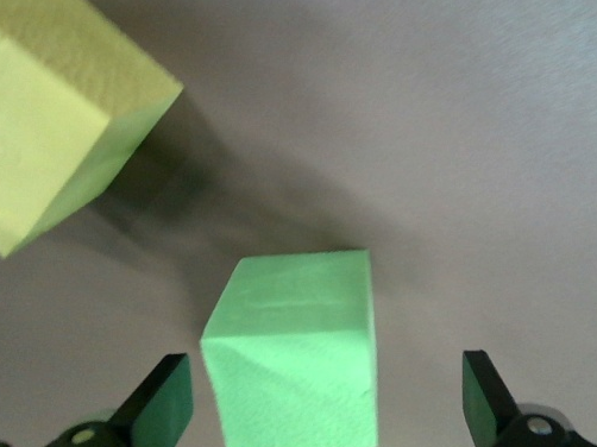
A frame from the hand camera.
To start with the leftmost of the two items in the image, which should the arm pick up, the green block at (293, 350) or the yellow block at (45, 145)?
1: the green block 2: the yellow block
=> 2
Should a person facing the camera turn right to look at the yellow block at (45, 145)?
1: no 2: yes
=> 2
